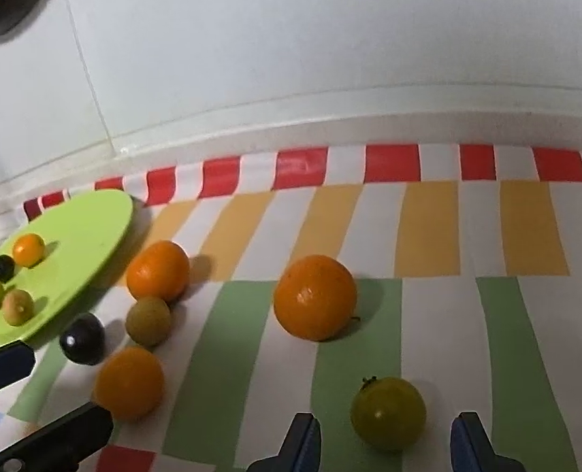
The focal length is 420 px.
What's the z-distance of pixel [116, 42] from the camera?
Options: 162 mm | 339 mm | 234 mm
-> 339 mm
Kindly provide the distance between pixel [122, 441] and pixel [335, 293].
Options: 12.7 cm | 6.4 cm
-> 12.7 cm
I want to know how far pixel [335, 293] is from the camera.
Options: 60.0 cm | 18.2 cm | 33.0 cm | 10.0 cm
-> 18.2 cm
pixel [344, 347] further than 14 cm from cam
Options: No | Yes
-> Yes
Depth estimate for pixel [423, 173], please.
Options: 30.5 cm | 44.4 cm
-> 30.5 cm
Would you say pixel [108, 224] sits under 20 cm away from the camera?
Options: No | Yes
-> No
